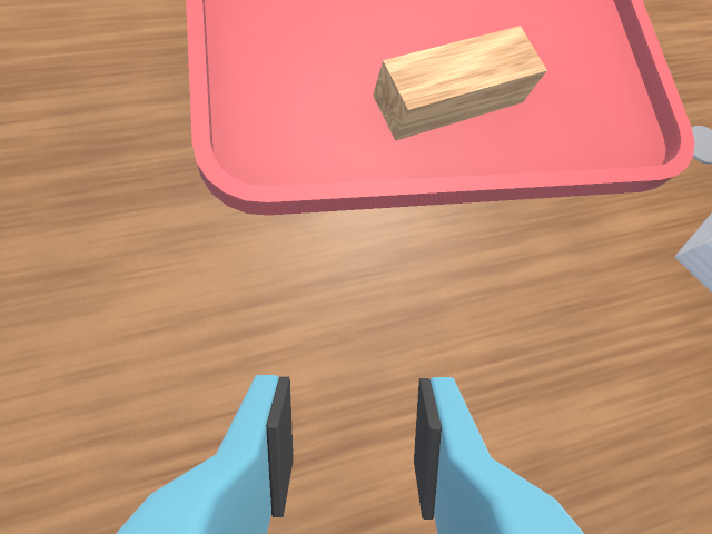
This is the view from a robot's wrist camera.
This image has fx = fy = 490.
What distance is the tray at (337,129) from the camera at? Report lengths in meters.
About 0.239 m.
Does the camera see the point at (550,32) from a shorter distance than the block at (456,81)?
No.
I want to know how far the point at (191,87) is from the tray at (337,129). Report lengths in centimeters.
About 6.9 cm.
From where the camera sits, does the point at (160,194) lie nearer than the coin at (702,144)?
Yes.
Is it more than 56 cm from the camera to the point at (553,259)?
No.
